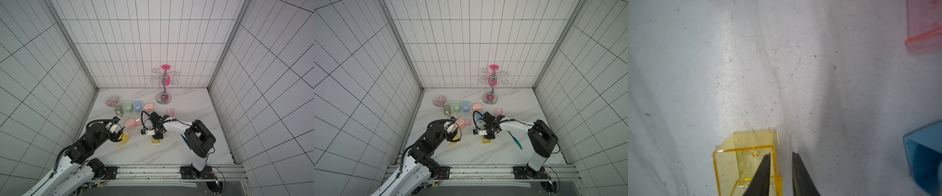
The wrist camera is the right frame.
Q1. In your own frame, how far and which ways do you need to move to touch the yellow tray at (745, 160)? Reply in plain English.
A1. About 1.3 inches to the left, 0.4 inches down and 0.2 inches forward.

